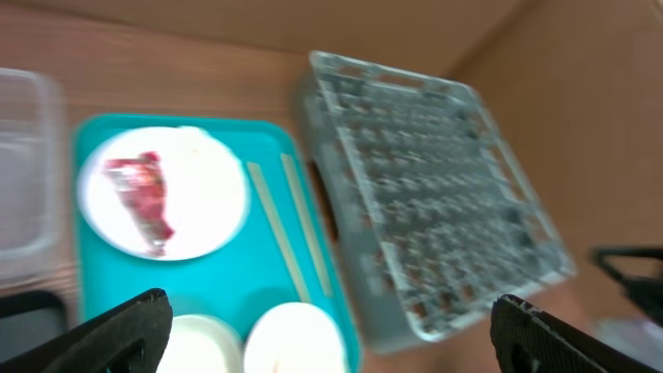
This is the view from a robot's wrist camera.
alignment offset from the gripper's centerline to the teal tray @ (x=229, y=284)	13 cm left, 23 cm down
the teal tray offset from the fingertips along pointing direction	26 cm
